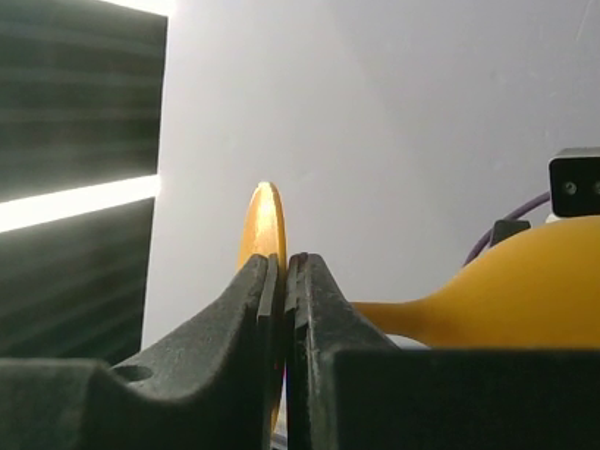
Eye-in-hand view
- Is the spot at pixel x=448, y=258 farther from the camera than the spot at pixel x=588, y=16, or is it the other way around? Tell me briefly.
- the spot at pixel x=448, y=258
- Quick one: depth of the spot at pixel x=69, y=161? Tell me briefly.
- The spot at pixel x=69, y=161 sits about 2.286 metres away.
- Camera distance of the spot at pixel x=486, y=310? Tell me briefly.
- 0.165 metres from the camera.
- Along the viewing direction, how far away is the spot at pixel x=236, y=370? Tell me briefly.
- About 0.082 metres.
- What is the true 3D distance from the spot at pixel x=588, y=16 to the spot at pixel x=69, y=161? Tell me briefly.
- Around 2.040 metres.
